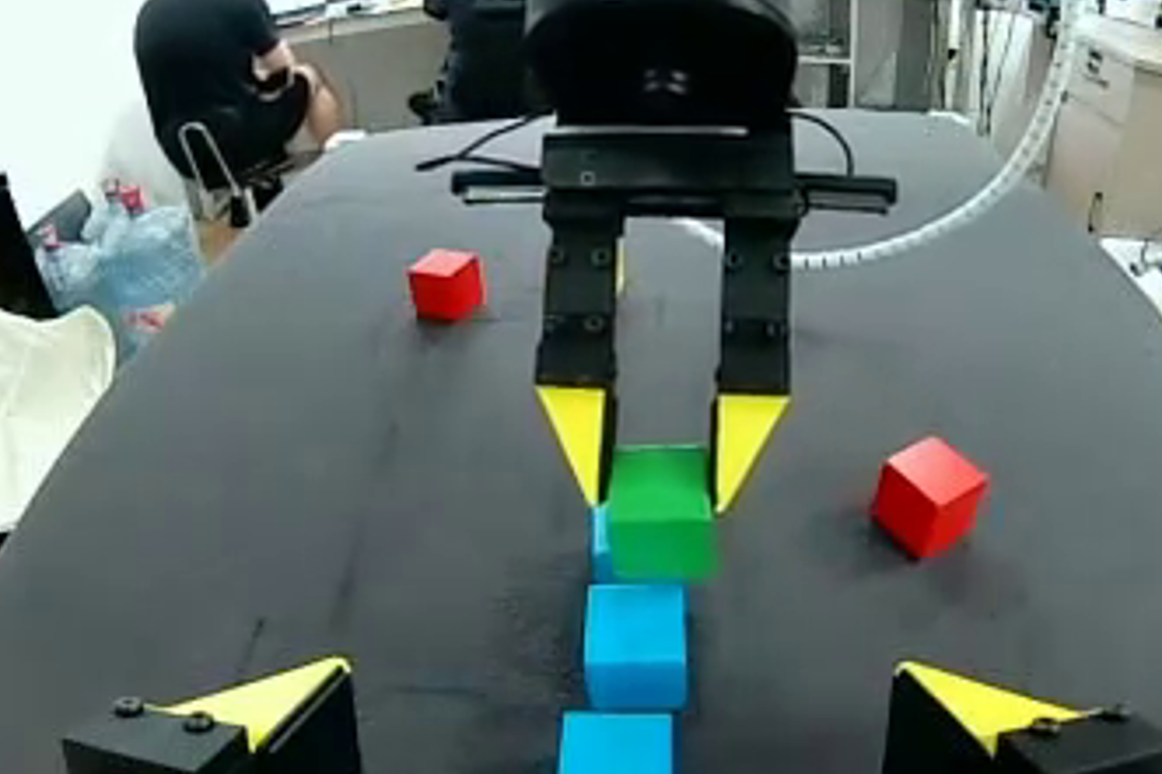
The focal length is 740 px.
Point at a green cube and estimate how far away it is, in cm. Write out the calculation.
Location: (659, 485)
Edge pixels: (659, 446), (659, 579)
Span in the image = 579 − 446 = 133 px
Physical span ≈ 4.2 cm
Depth = focal length × physical span ÷ span in the image = 740 × 4.2 ÷ 133 = 23.4 cm
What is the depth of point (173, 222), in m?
1.678
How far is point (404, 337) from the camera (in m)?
0.406
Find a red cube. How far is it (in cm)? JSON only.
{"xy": [929, 495], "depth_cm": 25.0}
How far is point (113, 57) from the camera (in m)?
1.960
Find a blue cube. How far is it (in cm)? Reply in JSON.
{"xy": [621, 758], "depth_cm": 18.3}
